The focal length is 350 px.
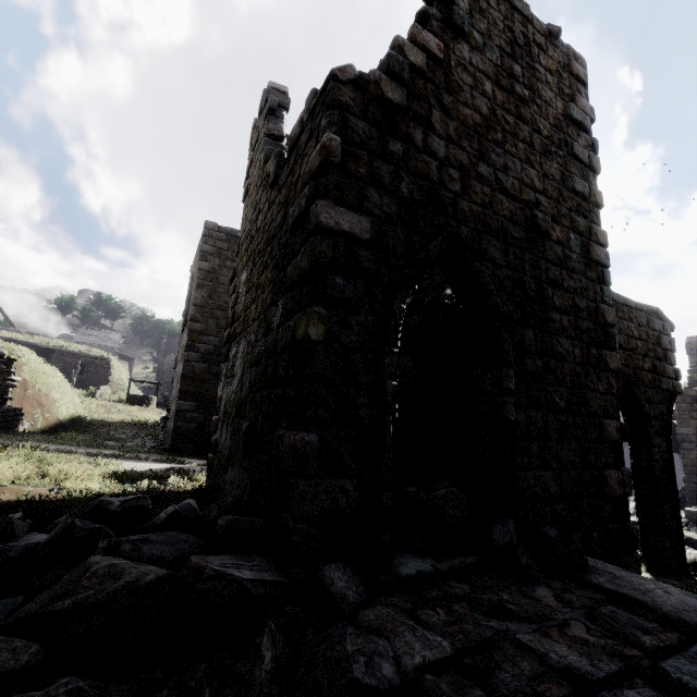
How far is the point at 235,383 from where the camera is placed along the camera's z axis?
6707 mm

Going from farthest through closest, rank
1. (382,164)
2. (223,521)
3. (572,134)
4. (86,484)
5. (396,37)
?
(572,134)
(86,484)
(396,37)
(382,164)
(223,521)

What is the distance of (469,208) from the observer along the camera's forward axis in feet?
16.6

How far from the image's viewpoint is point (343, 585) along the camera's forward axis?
10.2 ft

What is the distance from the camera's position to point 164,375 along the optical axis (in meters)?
43.9

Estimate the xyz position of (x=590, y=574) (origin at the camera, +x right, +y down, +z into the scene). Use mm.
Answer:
(2709, 2527, 3896)

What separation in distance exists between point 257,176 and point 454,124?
16.0 feet

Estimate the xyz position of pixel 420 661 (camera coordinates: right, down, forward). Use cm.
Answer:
(49, 210, 234)

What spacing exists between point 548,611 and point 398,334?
2.95 meters

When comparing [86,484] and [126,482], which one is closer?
[86,484]

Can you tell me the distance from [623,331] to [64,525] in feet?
38.2

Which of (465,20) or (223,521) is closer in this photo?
(223,521)

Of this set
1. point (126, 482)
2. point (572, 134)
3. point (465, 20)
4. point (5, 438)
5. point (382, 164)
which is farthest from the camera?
point (5, 438)

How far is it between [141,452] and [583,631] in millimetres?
12574

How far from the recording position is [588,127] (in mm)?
7207

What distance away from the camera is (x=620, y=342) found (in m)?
8.84

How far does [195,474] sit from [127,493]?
2.88 m

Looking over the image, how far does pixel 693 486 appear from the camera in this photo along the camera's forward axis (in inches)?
723

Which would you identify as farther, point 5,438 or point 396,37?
point 5,438

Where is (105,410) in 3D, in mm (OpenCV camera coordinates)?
(-15377, 3887, 22016)

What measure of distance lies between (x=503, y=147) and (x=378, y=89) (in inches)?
98.9

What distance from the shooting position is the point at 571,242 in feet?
20.6

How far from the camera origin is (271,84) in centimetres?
861
